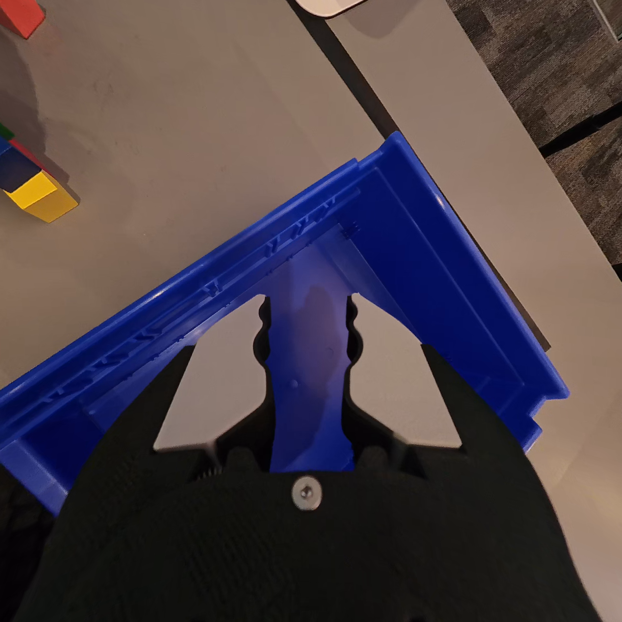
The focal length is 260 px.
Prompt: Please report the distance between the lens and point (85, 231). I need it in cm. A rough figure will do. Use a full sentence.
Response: Along the camera's viewing axis, point (85, 231) is 20 cm out.

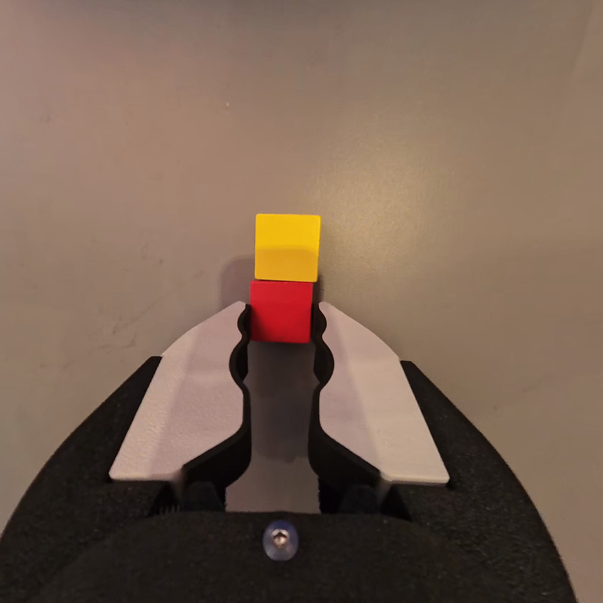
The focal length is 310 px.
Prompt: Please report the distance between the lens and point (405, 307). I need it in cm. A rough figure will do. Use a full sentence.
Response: Along the camera's viewing axis, point (405, 307) is 15 cm out.

